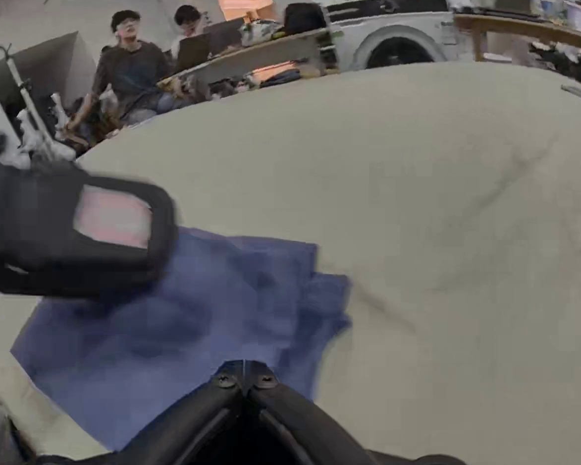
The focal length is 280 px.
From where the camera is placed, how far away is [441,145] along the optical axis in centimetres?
31.1

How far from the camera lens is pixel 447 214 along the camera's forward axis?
0.708 ft

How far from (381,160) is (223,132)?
37.1 centimetres

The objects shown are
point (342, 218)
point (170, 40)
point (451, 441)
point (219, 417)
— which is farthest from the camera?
point (170, 40)

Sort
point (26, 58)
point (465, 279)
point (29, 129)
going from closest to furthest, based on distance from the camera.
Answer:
point (465, 279) < point (29, 129) < point (26, 58)

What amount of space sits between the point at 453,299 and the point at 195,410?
0.156m

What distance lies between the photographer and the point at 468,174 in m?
0.253

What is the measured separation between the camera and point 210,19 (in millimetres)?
4906

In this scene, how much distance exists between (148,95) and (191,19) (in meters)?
0.772

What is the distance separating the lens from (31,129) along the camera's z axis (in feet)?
6.571

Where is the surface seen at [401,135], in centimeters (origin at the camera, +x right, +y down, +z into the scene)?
(15.3, -13.0, 35.3)

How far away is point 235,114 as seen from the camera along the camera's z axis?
67.4 cm

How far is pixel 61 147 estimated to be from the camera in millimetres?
2179

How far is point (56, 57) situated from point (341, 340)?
244.84 inches

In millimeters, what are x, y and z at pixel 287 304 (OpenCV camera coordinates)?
(-1, 44, 171)

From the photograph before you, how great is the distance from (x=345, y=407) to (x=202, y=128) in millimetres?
671

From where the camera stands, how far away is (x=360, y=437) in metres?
0.109

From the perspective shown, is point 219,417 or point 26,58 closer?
point 219,417

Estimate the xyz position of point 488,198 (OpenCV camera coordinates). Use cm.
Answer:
(18.2, -3.1, 21.8)

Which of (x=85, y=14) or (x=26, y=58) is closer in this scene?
(x=26, y=58)

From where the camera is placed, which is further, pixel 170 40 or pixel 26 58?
pixel 170 40

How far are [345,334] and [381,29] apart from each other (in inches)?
53.23

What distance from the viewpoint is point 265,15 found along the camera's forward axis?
15.959ft
